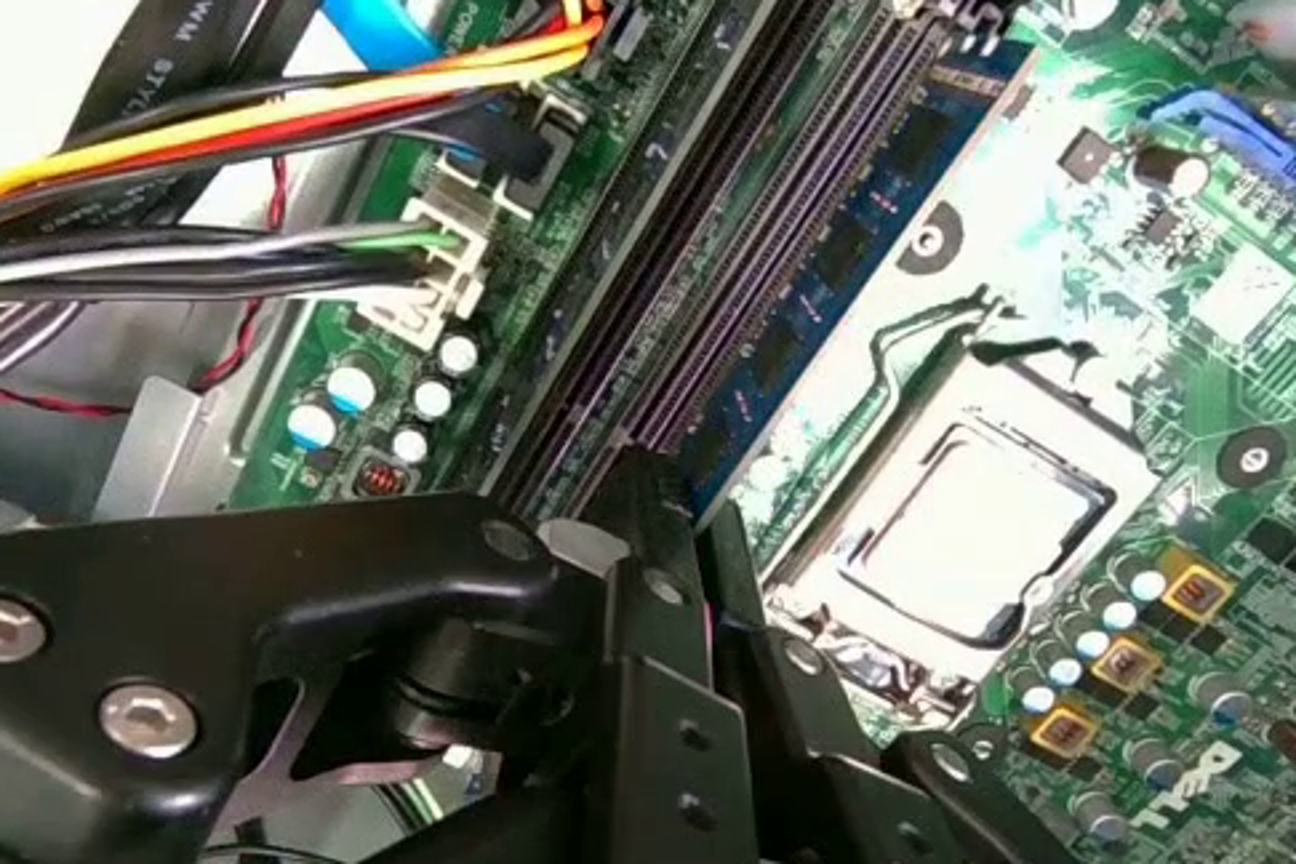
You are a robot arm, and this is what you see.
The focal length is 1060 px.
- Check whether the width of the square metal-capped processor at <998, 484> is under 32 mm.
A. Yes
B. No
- B. No
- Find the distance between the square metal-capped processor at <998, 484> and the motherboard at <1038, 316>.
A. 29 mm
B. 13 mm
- A. 29 mm
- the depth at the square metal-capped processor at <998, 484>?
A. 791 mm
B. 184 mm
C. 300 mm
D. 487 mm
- B. 184 mm
